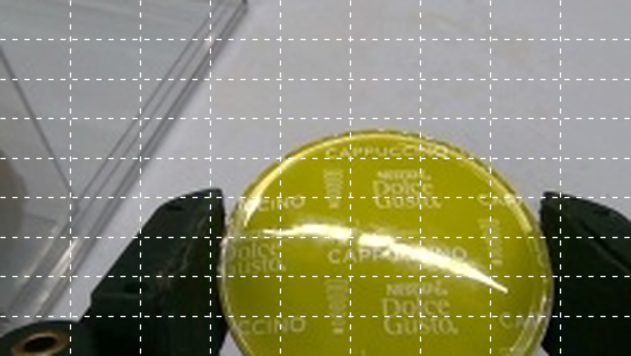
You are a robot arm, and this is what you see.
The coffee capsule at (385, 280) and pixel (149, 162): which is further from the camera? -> pixel (149, 162)
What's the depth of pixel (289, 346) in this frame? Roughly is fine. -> 8 cm
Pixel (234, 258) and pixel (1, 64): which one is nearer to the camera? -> pixel (234, 258)
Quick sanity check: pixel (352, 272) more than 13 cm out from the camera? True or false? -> false
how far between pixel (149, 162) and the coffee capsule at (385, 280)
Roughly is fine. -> 17 cm
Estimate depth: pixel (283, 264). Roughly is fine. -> 8 cm
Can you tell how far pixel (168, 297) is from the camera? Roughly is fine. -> 7 cm
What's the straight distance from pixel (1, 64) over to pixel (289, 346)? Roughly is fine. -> 12 cm
